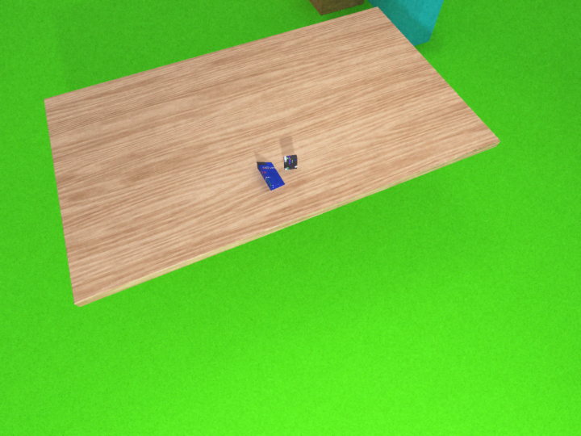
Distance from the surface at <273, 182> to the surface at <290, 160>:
0.079 meters
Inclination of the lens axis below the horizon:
61 deg
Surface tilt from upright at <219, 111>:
90 deg
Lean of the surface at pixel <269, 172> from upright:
58 deg
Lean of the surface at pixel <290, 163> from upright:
0 deg
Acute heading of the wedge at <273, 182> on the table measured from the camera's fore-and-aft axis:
27 deg
